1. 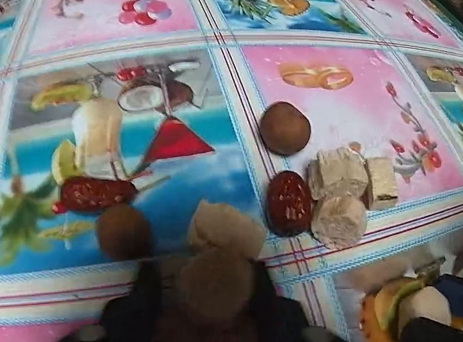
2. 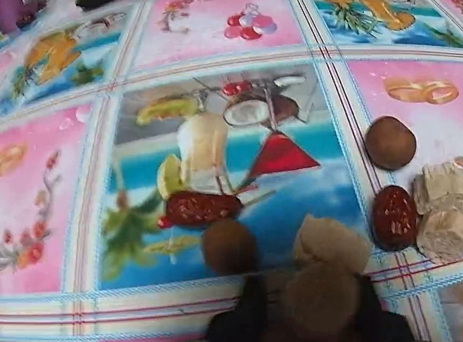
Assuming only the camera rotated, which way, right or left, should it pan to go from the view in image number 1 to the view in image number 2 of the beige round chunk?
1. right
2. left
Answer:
2.
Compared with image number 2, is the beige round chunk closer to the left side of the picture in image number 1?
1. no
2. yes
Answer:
2.
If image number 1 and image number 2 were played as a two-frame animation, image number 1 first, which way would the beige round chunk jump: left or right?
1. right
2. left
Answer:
1.
